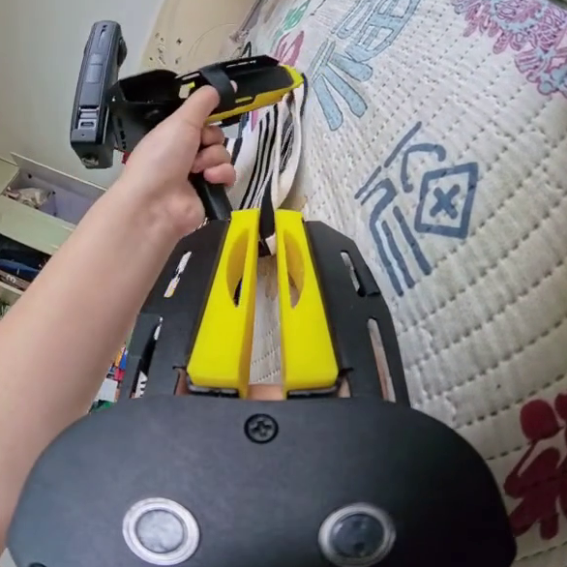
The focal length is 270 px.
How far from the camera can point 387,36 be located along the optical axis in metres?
0.252

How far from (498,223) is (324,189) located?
0.212m

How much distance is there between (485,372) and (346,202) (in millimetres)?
206

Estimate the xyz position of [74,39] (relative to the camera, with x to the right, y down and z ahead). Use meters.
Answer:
(-2.500, -2.717, 1.725)

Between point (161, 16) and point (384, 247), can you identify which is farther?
point (161, 16)

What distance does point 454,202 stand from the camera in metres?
0.172

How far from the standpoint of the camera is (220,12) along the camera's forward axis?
5.896 feet

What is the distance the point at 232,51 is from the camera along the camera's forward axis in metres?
1.814

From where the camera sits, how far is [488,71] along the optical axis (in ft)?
0.464

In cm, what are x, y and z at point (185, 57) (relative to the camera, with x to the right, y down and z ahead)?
(-108.7, -244.6, 220.6)

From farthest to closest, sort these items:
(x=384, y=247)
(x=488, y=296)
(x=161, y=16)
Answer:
(x=161, y=16), (x=384, y=247), (x=488, y=296)

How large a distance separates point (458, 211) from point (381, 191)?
84 millimetres

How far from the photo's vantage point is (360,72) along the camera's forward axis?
0.964 feet

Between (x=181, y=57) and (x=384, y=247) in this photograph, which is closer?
(x=384, y=247)

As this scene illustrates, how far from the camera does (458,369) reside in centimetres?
15.3

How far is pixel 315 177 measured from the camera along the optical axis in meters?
0.341

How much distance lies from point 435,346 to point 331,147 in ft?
0.884

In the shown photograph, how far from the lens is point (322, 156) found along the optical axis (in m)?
0.336

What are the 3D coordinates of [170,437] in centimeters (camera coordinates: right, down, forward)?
(-2.2, 3.3, 5.1)

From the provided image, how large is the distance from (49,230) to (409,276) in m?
4.952

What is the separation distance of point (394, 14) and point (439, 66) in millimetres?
174

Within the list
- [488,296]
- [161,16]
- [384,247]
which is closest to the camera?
[488,296]
